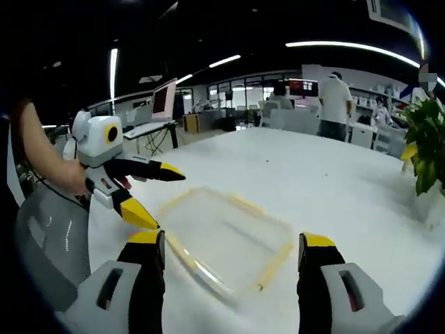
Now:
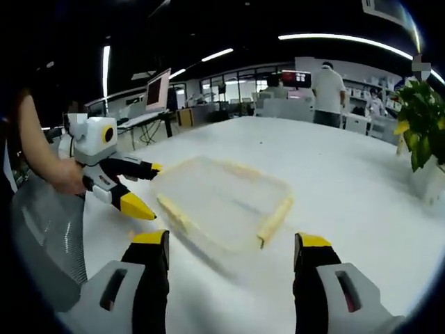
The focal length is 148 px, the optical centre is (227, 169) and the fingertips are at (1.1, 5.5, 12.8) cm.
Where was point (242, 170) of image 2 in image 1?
[246, 205]
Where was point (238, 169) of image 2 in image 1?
[243, 204]
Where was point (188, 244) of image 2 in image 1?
[193, 274]
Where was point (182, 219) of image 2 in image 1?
[189, 261]
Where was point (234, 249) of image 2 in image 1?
[237, 291]
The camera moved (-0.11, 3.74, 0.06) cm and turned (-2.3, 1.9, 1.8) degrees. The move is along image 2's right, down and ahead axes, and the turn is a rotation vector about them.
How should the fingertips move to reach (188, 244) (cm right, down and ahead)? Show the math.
In image 1: (193, 274)
Lens distortion: too large to triangulate
Depth by eye: about 17.6 cm
Right of the camera: about -5.3 cm
Down from the camera: about 10.1 cm
From the fingertips = (right, down, depth) - fingertips = (-5.3, 10.1, 17.6) - (1.1, 5.5, 12.8) = (-6.4, 4.6, 4.8) cm
Between the fingers? no
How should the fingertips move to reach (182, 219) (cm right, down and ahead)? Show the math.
In image 1: (189, 261)
Lens distortion: too large to triangulate
Depth by eye: about 13.6 cm
Right of the camera: about -4.5 cm
Down from the camera: about 4.9 cm
From the fingertips = (right, down, depth) - fingertips = (-4.5, 4.9, 13.6) - (1.1, 5.5, 12.8) = (-5.6, -0.6, 0.8) cm
Between the fingers? no
